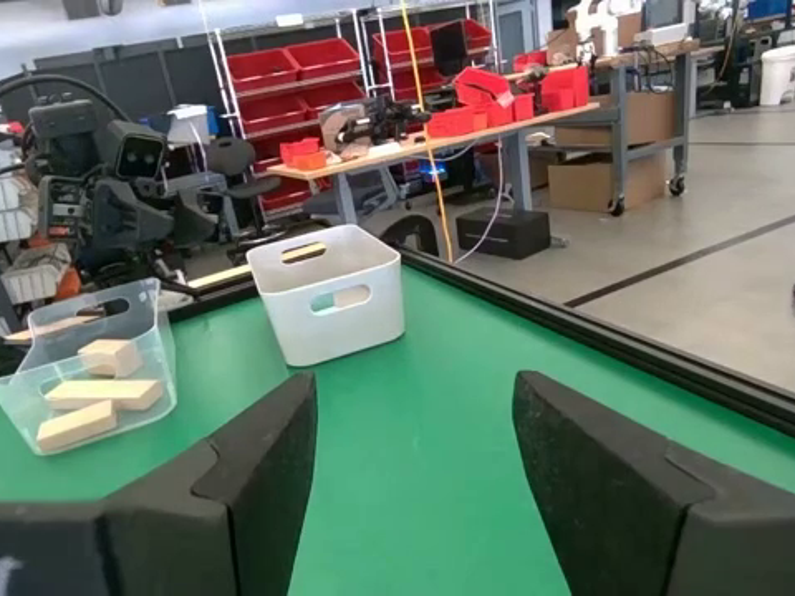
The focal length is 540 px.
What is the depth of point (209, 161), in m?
3.609
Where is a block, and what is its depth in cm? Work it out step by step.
Pixel: (85, 422)
Edges: (36, 441), (115, 411)
Span in pixels = √((115 - 36)² + (441 - 411)²) = 85 px
True span ≈ 6.5 cm
Distance from the camera = focal length · true span / span in pixels = 540 · 6.5 / 85 = 41.3 cm
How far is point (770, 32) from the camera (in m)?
4.972
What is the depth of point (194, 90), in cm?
412.6
